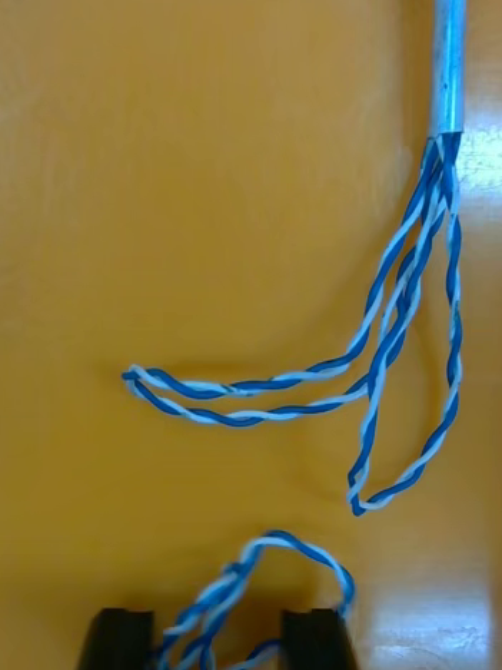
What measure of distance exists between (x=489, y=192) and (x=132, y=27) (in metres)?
0.061

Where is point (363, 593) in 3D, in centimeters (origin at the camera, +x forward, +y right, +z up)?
(10.5, 2.1, -4.8)

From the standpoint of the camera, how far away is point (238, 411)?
0.313 feet

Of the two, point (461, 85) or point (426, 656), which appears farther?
point (426, 656)

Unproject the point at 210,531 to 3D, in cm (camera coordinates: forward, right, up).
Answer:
(10.0, -0.7, -3.5)

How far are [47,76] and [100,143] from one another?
12 millimetres

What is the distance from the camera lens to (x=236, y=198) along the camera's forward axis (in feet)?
0.294

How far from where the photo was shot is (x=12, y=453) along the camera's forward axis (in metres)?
0.094

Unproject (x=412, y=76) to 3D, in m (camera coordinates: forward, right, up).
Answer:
(0.089, 0.025, 0.040)

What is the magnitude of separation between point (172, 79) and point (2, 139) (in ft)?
0.090

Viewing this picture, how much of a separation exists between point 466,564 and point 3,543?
0.278ft

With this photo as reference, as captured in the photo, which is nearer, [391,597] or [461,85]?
[461,85]

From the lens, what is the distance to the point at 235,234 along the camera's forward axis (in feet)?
0.298

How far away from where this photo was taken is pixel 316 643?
3.61 inches

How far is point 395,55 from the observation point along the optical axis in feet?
0.289

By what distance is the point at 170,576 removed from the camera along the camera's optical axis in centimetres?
10.1

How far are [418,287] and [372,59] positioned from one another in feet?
0.117

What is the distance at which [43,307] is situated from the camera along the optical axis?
0.090 meters

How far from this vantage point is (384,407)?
0.097 meters

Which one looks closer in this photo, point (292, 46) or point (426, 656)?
point (292, 46)

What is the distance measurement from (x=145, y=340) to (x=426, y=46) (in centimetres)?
6.3
